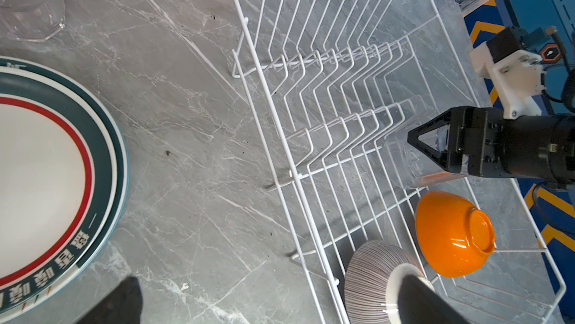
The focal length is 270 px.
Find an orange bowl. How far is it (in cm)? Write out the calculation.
Position in the image: (454, 227)
Edge pixels: (420, 247), (485, 214)
Span in the image = sqrt((485 - 420)**2 + (247 - 214)**2) = 73 px
Physical span ~ 9.9 cm
Distance from the camera = focal length * physical span / span in the image = 270 * 9.9 / 73 = 36.6 cm
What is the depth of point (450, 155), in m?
0.28
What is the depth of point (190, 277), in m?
0.27
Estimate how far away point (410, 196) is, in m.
0.42
